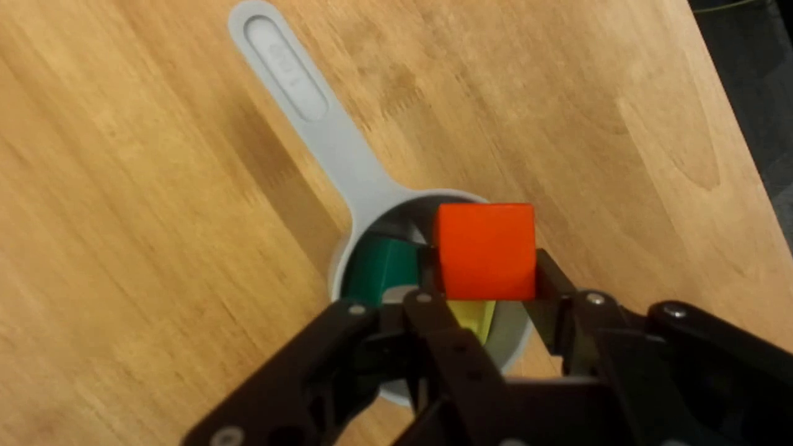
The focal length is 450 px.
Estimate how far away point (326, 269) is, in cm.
22.5
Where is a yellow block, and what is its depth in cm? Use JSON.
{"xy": [474, 315], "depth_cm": 17.8}
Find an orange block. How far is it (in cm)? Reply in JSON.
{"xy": [486, 253], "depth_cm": 14.9}
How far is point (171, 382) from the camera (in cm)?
21.2
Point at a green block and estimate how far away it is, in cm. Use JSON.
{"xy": [384, 266], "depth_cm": 17.5}
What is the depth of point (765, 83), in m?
1.183
